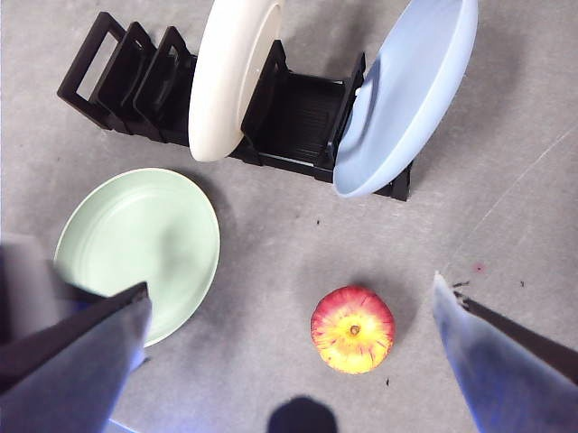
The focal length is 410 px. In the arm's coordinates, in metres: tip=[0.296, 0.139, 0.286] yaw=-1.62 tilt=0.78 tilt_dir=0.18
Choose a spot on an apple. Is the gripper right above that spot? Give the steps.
Apple: pixel (352, 330)
Going straight down, the gripper lands at: (350, 344)
Gap right in the image ≈ 0.003 m
Gap up in the image ≈ 0.010 m
Image right, in the arm's axes = (cos(yaw), sin(yaw)) = (cos(-1.62), sin(-1.62)) = (-0.049, -0.999)
Image up, in the arm's axes = (-sin(yaw), cos(yaw)) = (0.999, -0.049)
Move = gap right * image right + gap up * image up = 0.003 * (-0.049, -0.999) + 0.010 * (0.999, -0.049) = (0.010, -0.003) m
Target = tip + move = (0.296, 0.139) + (0.010, -0.003) = (0.306, 0.136) m
Distance to move = sqrt(0.010^2 + (-0.003)^2) = 0.010 m
Lined up (within 0.02 m)? 0.010 < 0.02, so yes
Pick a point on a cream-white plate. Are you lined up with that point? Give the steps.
Cream-white plate: pixel (230, 77)
Going straight down, the gripper lands at: (350, 344)
Gap right in the image ≈ -0.072 m
Gap up in the image ≈ 0.183 m
Image right, in the arm's axes = (cos(yaw), sin(yaw)) = (cos(-1.62), sin(-1.62)) = (-0.049, -0.999)
Image up, in the arm's axes = (-sin(yaw), cos(yaw)) = (0.999, -0.049)
Move = gap right * image right + gap up * image up = -0.072 * (-0.049, -0.999) + 0.183 * (0.999, -0.049) = (0.186, 0.063) m
Target = tip + move = (0.296, 0.139) + (0.186, 0.063) = (0.482, 0.202) m
Distance to move = sqrt(0.186^2 + 0.063^2) = 0.196 m
Lined up (within 0.02 m)? 0.196 >= 0.02, so no
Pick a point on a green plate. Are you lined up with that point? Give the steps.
Green plate: pixel (139, 248)
Going straight down, the gripper lands at: (350, 344)
Gap right in the image ≈ -0.240 m
Gap up in the image ≈ 0.110 m
Image right, in the arm's axes = (cos(yaw), sin(yaw)) = (cos(-1.62), sin(-1.62)) = (-0.049, -0.999)
Image up, in the arm's axes = (-sin(yaw), cos(yaw)) = (0.999, -0.049)
Move = gap right * image right + gap up * image up = -0.240 * (-0.049, -0.999) + 0.110 * (0.999, -0.049) = (0.122, 0.234) m
Target = tip + move = (0.296, 0.139) + (0.122, 0.234) = (0.418, 0.373) m
Distance to move = sqrt(0.122^2 + 0.234^2) = 0.264 m
Lined up (within 0.02 m)? 0.264 >= 0.02, so no
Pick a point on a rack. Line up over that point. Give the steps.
Rack: pixel (108, 73)
Going straight down, the gripper lands at: (350, 344)
Gap right in the image ≈ -0.262 m
Gap up in the image ≈ 0.295 m
Image right, in the arm's axes = (cos(yaw), sin(yaw)) = (cos(-1.62), sin(-1.62)) = (-0.049, -0.999)
Image up, in the arm's axes = (-sin(yaw), cos(yaw)) = (0.999, -0.049)
Move = gap right * image right + gap up * image up = -0.262 * (-0.049, -0.999) + 0.295 * (0.999, -0.049) = (0.308, 0.247) m
Target = tip + move = (0.296, 0.139) + (0.308, 0.247) = (0.604, 0.386) m
Distance to move = sqrt(0.308^2 + 0.247^2) = 0.395 m
Lined up to begin with (within 0.02 m)? 0.395 >= 0.02, so no
